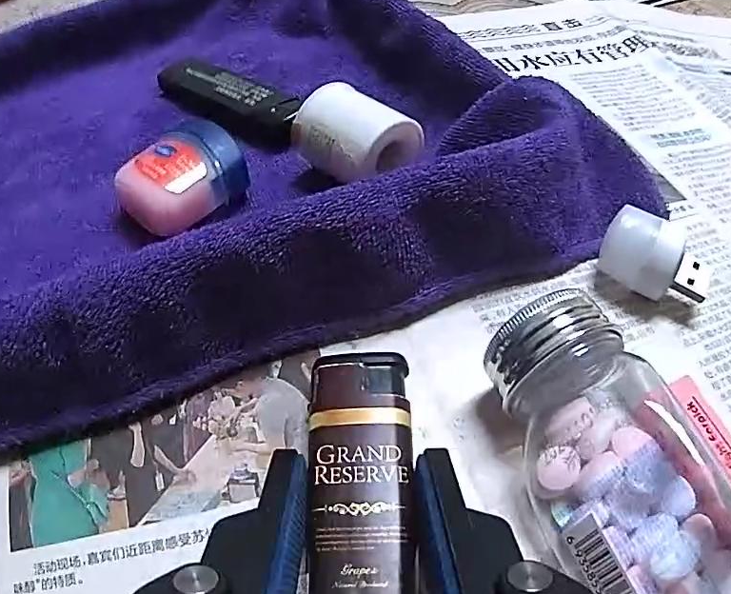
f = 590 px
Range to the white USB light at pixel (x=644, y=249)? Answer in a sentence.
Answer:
The distance between the lens and the white USB light at pixel (x=644, y=249) is 15.1 centimetres.
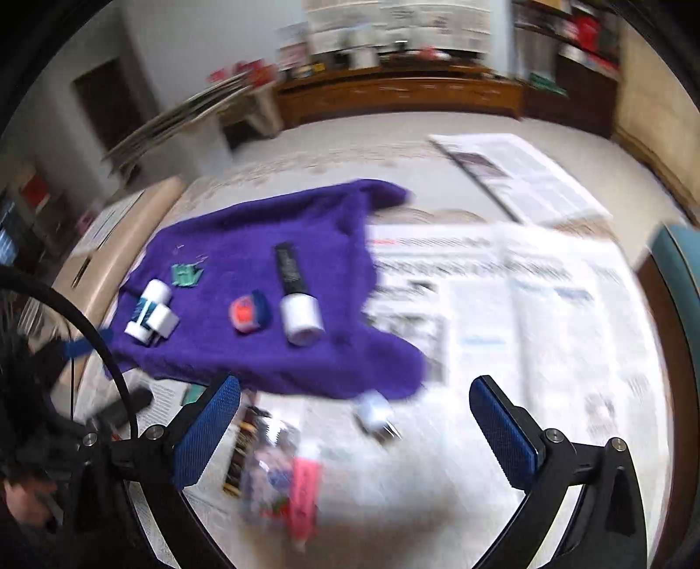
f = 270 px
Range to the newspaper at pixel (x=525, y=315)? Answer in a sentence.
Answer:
The distance between the lens and the newspaper at pixel (x=525, y=315) is 19.9 centimetres.
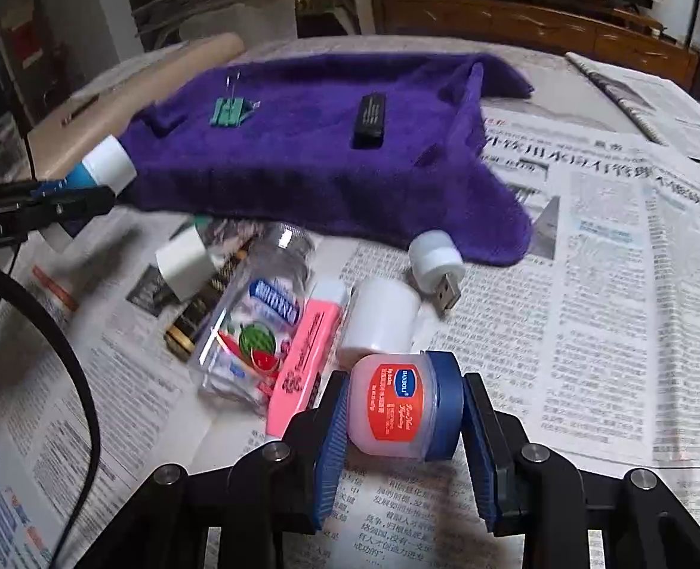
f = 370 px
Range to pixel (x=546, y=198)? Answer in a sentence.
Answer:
The distance between the lens and pixel (x=546, y=198) is 20.1 centimetres.
